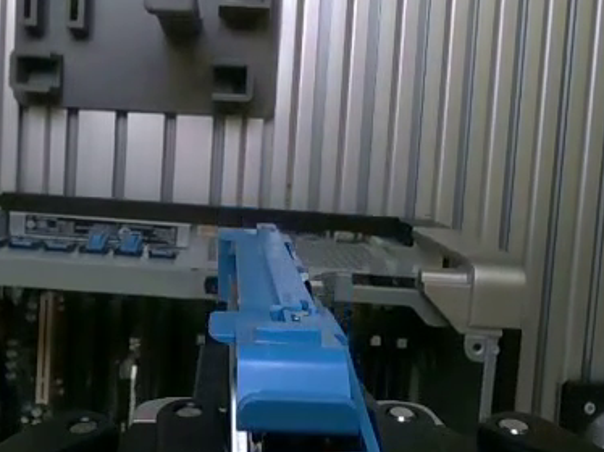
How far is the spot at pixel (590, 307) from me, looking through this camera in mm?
574mm.

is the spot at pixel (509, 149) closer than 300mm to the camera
No.

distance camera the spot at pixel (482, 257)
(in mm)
383mm.

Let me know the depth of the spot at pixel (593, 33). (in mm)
539mm.

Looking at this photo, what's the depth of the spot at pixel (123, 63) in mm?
478mm.

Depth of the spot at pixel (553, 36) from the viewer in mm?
534mm.

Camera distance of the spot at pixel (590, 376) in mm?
587mm.

